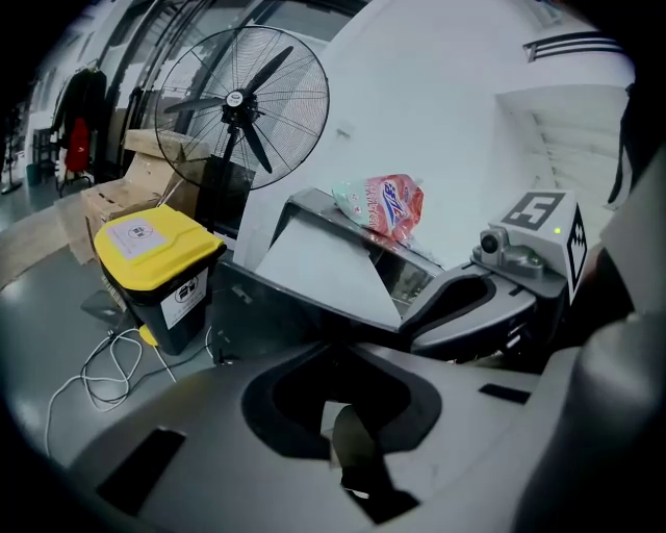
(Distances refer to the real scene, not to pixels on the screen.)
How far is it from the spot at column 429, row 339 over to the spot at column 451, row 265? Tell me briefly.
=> 165.1 cm
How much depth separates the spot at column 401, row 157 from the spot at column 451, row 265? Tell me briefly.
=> Around 49.9 cm deeper.
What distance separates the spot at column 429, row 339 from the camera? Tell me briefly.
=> I'd estimate 9.4 cm.
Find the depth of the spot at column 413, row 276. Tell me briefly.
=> I'd say 33.9 cm.
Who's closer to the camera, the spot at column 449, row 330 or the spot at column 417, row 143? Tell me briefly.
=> the spot at column 449, row 330
